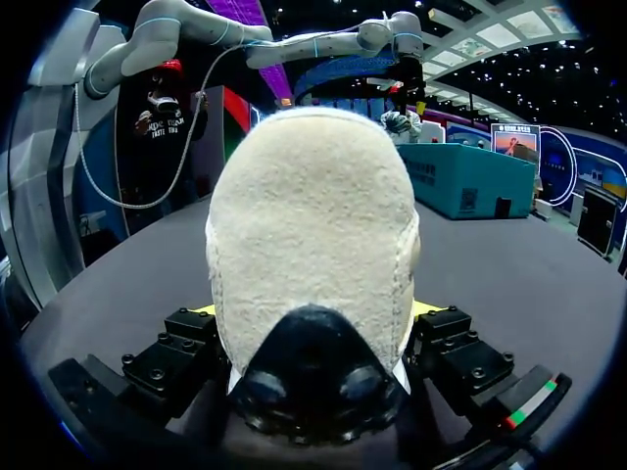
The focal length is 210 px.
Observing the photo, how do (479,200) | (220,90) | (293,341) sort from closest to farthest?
(293,341), (479,200), (220,90)

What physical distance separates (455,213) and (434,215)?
4.3 centimetres

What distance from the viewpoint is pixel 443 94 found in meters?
4.810

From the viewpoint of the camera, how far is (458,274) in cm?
17.3

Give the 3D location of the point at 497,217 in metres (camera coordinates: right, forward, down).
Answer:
(0.384, 0.322, -0.016)

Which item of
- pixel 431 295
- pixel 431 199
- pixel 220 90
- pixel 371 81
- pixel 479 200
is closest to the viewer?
pixel 431 295

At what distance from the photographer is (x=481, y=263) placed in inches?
7.26

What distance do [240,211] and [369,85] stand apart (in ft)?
21.603

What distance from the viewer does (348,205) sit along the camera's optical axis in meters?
0.050

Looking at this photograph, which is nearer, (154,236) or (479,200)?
(154,236)

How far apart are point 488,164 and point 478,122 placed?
7.217m

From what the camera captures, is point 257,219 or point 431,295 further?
point 431,295

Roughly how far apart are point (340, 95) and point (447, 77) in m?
3.553

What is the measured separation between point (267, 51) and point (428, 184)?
24.68 inches

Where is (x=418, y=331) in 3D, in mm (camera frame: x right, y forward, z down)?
(43, 73, 45)

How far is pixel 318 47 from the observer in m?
0.489

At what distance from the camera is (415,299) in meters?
0.150

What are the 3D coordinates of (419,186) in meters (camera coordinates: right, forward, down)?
(0.246, 0.455, -0.094)

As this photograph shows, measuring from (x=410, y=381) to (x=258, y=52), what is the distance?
78.5cm

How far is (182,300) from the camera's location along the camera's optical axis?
14.6 cm

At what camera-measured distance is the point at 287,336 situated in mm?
45

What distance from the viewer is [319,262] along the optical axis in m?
0.050

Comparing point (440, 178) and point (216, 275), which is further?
point (440, 178)
